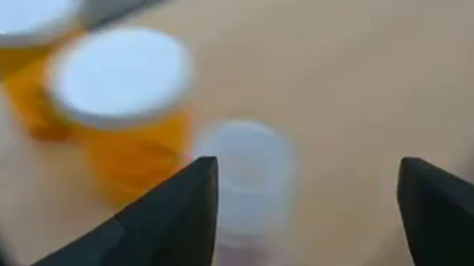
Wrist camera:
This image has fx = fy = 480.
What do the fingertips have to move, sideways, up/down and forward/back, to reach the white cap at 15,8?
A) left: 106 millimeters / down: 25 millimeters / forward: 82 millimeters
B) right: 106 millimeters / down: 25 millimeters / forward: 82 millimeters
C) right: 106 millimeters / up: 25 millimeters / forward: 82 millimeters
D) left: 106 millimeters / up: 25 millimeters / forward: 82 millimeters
D

